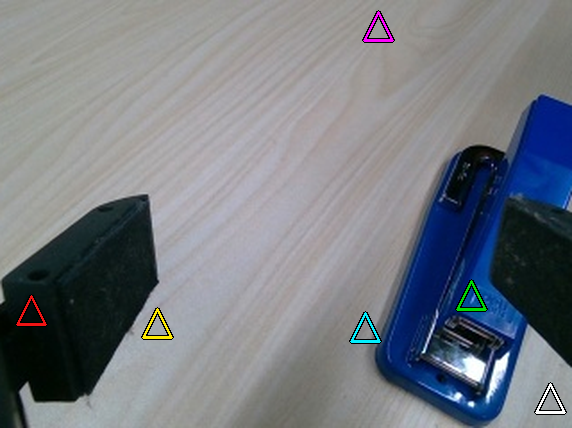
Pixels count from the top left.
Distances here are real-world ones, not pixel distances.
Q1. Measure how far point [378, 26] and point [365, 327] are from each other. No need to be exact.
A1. 23 cm

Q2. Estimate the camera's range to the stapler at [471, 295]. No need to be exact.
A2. 13 cm

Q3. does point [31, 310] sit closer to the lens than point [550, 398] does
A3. yes

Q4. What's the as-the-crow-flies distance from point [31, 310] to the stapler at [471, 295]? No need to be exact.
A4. 13 cm

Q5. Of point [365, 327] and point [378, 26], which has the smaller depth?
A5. point [365, 327]

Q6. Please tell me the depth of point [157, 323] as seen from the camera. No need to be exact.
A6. 16 cm

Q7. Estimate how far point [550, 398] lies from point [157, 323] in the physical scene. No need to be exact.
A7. 16 cm

